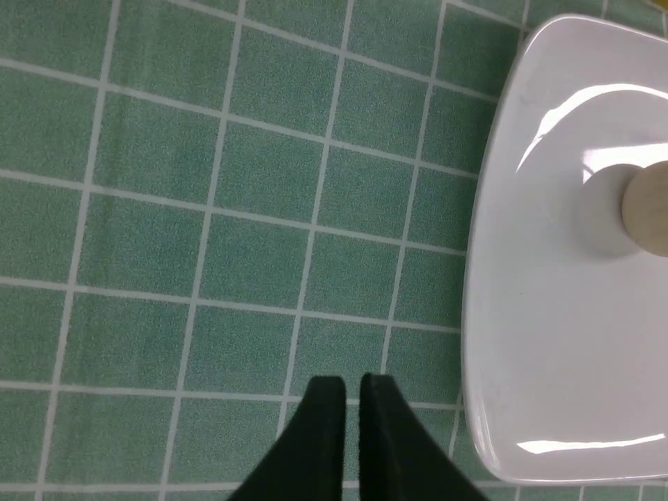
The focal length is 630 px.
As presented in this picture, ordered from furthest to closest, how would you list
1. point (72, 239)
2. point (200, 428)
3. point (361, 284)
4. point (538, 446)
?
point (538, 446) → point (361, 284) → point (200, 428) → point (72, 239)

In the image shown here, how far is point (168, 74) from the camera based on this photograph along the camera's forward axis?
0.25 metres

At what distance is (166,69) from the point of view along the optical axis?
9.84 inches

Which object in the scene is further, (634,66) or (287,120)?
(634,66)

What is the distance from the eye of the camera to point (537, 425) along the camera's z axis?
0.33m

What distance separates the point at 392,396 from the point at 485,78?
0.806 ft

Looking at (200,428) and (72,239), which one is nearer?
(72,239)

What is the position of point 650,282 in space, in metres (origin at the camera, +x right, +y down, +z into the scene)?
(0.182, 0.018, 0.364)

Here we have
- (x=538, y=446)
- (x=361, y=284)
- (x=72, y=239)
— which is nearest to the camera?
(x=72, y=239)

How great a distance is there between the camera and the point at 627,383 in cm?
36.1

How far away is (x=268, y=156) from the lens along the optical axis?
270mm

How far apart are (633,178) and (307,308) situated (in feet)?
0.64

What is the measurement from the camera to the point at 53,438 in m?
0.24

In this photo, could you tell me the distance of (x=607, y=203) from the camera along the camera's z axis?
13.65 inches

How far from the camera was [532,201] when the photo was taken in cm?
32.5

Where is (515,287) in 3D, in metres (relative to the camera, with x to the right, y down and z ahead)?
(0.093, 0.019, 0.323)

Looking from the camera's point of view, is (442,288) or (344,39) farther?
(442,288)

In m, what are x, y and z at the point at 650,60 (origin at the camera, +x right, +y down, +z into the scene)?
(0.169, -0.102, 0.342)

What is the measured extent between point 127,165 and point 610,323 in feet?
0.88

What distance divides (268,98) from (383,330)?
0.12 metres

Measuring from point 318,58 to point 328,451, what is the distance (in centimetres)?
22.0

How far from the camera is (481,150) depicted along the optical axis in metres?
0.32

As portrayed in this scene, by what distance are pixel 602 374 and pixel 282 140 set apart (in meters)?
0.22
